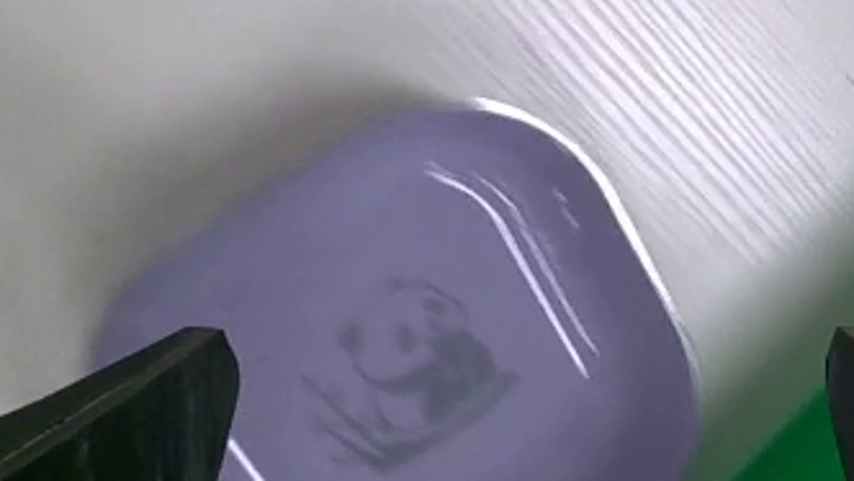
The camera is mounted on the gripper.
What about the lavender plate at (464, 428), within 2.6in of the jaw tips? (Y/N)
N.

